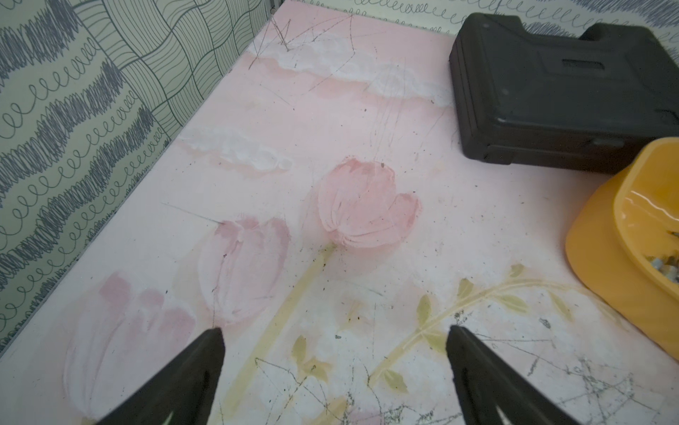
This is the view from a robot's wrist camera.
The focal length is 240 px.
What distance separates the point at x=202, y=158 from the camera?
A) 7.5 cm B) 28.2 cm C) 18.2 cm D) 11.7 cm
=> B) 28.2 cm
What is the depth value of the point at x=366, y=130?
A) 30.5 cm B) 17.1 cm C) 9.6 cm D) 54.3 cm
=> A) 30.5 cm
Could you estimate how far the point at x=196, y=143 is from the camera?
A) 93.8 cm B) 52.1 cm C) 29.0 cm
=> C) 29.0 cm
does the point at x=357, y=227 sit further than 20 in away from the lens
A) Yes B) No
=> B) No
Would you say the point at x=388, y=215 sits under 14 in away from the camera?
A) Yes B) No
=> A) Yes
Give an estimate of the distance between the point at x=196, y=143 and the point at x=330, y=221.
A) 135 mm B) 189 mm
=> B) 189 mm
